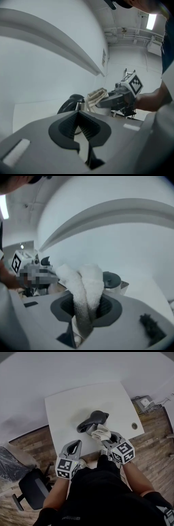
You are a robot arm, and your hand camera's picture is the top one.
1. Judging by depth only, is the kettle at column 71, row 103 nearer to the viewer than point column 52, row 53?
yep
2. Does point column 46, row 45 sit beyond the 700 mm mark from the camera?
nope
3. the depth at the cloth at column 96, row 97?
17.8 cm
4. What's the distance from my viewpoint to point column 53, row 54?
39.1 cm
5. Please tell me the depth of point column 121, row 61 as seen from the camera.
178.2 cm
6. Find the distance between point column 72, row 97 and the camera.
23.0 cm
